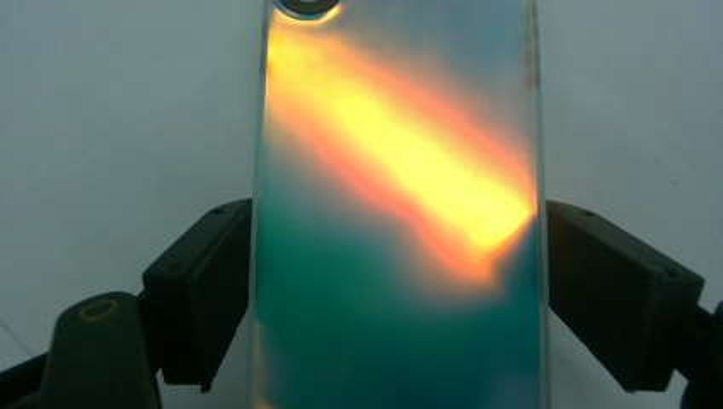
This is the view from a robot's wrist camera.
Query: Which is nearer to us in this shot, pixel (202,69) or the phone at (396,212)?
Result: the phone at (396,212)
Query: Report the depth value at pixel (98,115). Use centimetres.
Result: 12.5 cm
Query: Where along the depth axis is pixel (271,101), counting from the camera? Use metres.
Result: 0.085 m
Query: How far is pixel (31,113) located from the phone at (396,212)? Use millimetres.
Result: 132 mm
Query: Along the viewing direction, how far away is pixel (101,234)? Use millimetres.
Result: 118 mm
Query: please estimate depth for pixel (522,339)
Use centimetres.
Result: 7.6 cm
